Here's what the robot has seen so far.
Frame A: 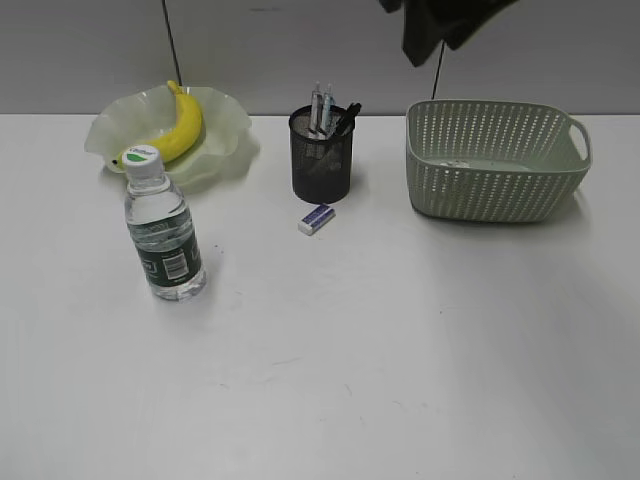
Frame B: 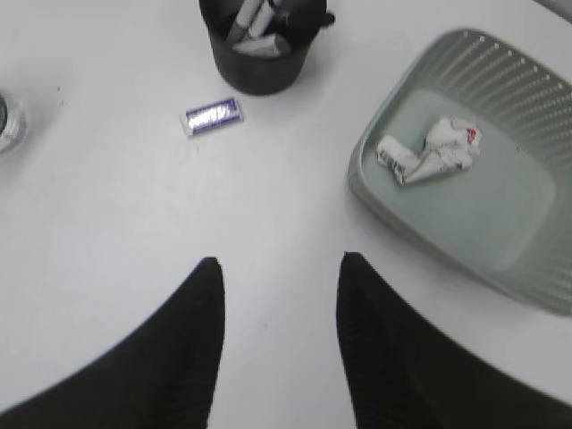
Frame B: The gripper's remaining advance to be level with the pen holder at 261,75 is 238 millimetres.
